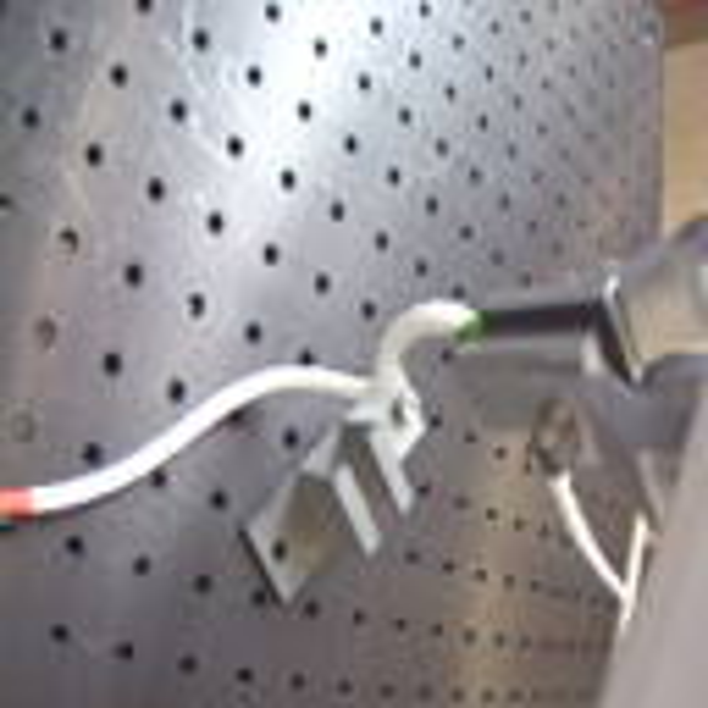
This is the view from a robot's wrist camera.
- The fixture seen at 340,483 or point 434,539: which one is farther away from the camera?
- Point 434,539.
- Please estimate how far point 500,506 lies from the fixture seen at 340,483. Report lengths in centimetres.
- ~12.3cm.
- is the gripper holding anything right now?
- Yes, it looks to be holding the end of a white cable, near a green band.
- Next: point 102,439 or point 240,439, which is closer to the camera?
- Point 102,439.
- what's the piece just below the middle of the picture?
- A pale grey bent metal bracket
- Between point 102,439 and point 91,677, how far is it? Report lengths in centimetres.
- ~6.3cm.
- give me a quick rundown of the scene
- A scratched grey metal board with a grid of holes fills most of the view, with a pale metal bracket on it. A white cable with a red section at the left edge runs past the top of the bracket to the gripper on the right. Another thin white cable is visible at the lower right.
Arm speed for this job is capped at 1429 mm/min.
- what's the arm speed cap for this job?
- The arm speed is capped at 1429 mm/min.
